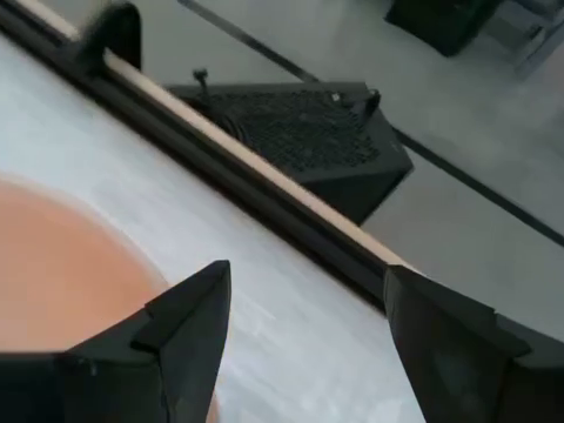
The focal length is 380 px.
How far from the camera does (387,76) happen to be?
1658mm

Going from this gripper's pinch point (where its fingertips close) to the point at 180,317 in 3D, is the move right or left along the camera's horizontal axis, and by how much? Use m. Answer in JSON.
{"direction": "left", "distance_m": 0.026}

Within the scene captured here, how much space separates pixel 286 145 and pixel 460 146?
119.3 centimetres

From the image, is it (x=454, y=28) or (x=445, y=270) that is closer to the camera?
(x=445, y=270)

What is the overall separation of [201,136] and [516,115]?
194.4 cm

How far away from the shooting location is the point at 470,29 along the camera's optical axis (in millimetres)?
1777

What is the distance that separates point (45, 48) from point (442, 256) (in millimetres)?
1171

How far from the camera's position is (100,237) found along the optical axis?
0.667 feet

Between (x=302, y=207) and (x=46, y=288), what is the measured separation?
0.485ft

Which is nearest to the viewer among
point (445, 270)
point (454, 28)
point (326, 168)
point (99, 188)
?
point (99, 188)

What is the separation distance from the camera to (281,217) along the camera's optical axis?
24.3cm

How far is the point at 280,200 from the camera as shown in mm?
247

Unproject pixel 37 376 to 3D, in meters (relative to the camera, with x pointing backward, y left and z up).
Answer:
(-0.034, 0.022, -0.015)

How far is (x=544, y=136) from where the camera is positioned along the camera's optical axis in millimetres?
1744

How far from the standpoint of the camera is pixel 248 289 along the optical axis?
219 mm

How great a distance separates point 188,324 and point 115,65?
0.850 ft

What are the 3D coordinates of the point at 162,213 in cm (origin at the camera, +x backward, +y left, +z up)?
(-22.9, 7.2, -0.1)

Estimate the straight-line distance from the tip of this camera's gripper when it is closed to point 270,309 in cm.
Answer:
11.3

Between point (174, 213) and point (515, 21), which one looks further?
point (515, 21)

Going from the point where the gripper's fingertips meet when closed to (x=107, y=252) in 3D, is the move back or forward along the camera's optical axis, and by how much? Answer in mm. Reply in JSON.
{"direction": "forward", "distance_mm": 92}

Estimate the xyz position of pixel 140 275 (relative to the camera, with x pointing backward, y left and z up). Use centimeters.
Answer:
(-20.1, 7.6, -3.4)

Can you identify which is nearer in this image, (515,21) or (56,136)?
(56,136)

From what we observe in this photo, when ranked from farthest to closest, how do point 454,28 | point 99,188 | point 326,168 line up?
point 454,28 → point 326,168 → point 99,188

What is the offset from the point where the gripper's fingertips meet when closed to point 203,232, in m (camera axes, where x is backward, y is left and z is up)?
(-0.121, 0.055, 0.006)

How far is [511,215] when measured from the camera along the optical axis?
138.9cm

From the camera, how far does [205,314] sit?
78mm

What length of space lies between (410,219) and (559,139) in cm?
107.1
